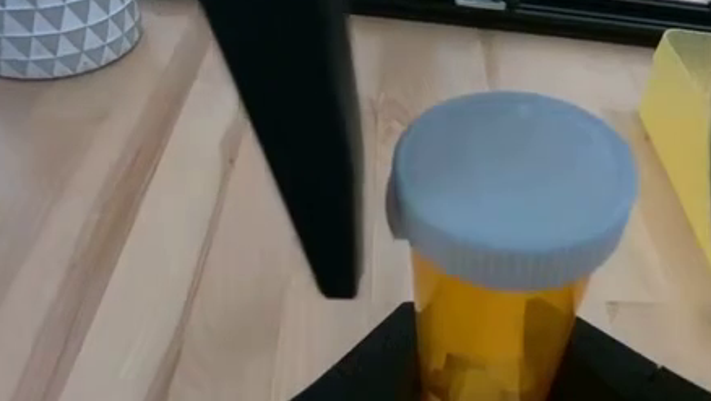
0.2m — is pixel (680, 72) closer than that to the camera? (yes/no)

no

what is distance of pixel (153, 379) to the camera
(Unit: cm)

Roughly 26.0cm.

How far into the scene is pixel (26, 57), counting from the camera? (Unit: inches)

That's 15.5in.

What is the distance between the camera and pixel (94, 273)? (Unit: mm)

The depth is 300mm.

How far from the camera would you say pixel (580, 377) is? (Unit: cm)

The camera is 7.2cm from pixel (580, 377).

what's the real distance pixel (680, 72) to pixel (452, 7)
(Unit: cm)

I get 21.5cm.

